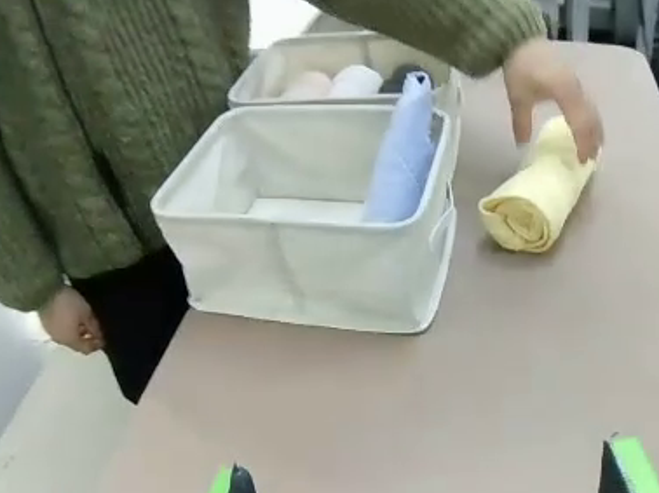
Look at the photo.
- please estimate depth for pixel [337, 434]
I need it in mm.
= 558
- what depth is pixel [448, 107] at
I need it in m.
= 0.76
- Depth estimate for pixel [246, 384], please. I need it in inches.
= 24
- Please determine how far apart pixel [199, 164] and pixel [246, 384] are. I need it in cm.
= 27
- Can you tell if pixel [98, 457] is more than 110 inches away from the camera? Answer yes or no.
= no
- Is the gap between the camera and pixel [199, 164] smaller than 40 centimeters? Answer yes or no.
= no
